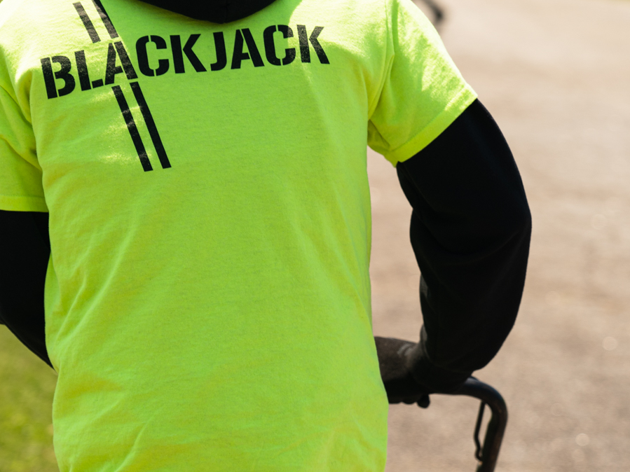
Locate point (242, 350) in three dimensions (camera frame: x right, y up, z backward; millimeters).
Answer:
(-107, -168, -1533)

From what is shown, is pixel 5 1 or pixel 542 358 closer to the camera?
pixel 5 1

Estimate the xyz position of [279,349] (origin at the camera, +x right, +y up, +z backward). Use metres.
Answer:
(-0.05, -0.17, -1.55)

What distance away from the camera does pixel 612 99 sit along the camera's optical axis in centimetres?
1051

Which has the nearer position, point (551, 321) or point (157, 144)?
point (157, 144)

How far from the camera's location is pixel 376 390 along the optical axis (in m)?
1.72

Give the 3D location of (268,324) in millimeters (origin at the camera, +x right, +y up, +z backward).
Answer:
(-70, -131, -1547)

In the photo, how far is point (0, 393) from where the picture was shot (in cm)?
468

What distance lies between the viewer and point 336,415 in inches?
63.9

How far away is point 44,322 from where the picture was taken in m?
1.76

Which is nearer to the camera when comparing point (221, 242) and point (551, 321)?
point (221, 242)

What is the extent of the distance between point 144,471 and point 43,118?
0.55 metres

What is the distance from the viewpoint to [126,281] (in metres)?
1.52

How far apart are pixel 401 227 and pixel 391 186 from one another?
0.91 metres

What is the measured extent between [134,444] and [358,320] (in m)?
0.40

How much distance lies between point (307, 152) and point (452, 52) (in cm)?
1114

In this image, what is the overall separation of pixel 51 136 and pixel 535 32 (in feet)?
46.6

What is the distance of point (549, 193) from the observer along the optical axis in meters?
7.50

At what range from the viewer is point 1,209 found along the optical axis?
1.62 m

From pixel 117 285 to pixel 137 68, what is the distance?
1.06ft

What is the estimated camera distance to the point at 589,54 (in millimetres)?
13257
